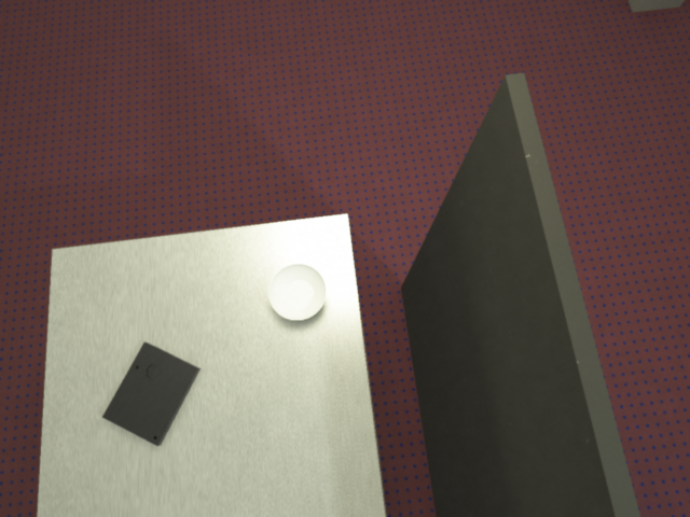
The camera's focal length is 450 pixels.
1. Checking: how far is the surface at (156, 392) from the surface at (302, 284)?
27.8 centimetres
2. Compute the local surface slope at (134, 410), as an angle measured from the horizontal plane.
0°
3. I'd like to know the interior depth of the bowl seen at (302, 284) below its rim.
2.5 centimetres
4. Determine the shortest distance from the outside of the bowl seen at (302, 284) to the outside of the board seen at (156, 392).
14.9 centimetres
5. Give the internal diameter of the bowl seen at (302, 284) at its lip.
9.0 centimetres
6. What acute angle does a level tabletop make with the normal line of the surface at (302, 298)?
90°
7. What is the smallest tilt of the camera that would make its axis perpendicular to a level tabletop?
15°
